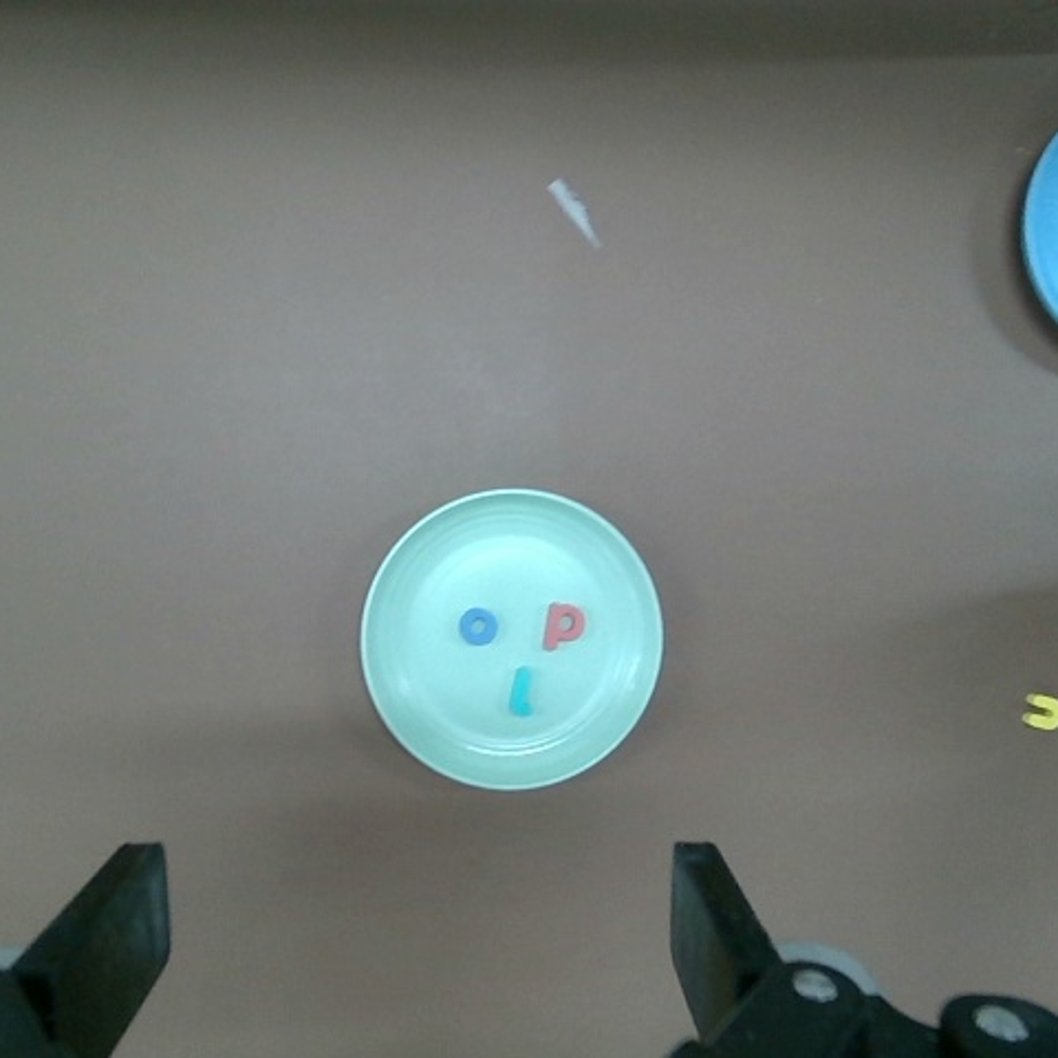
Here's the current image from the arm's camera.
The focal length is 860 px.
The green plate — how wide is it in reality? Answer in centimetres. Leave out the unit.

19.7

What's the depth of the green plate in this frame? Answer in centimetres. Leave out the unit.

58.1

